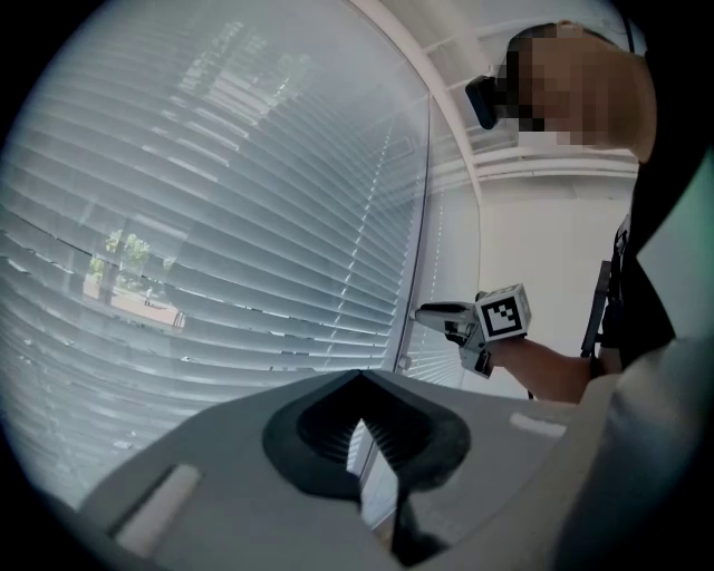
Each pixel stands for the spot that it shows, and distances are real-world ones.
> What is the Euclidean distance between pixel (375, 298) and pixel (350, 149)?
280 millimetres.
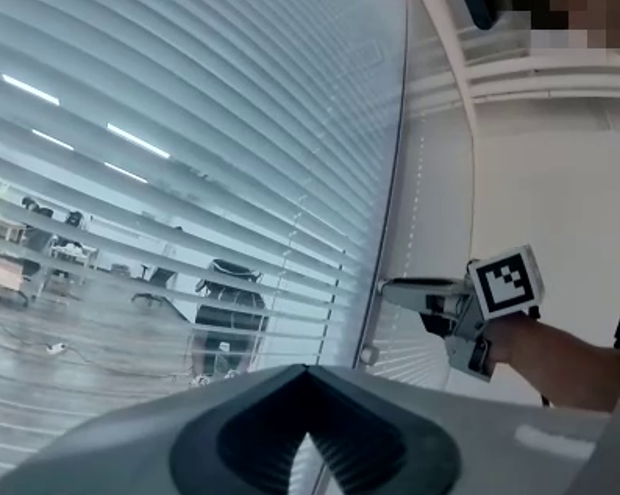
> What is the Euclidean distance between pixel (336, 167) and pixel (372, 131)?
136 millimetres.
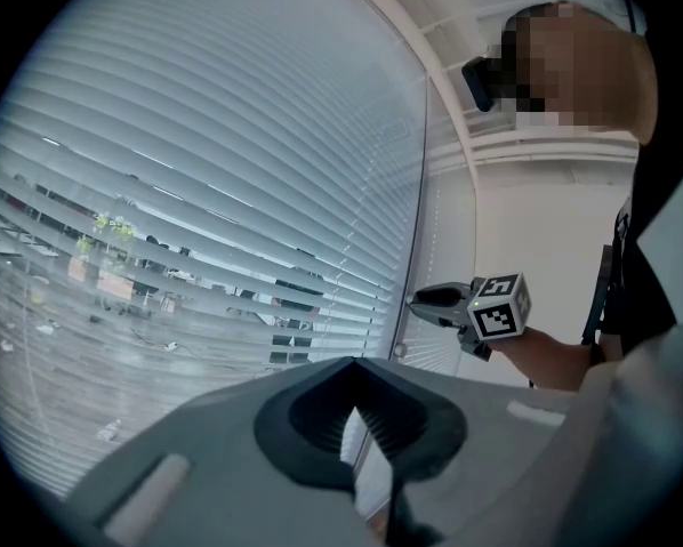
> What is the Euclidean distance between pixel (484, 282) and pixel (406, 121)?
487 millimetres.
